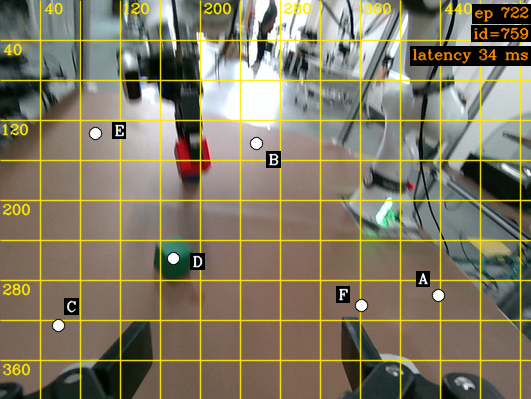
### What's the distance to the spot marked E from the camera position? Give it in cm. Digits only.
100.4

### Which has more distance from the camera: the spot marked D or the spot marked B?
spot marked B

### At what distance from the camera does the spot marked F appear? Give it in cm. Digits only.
67.8

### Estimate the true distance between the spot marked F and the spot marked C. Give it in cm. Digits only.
54.6

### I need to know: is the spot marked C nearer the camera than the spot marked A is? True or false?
True

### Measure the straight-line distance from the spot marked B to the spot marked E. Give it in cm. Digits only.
61.0

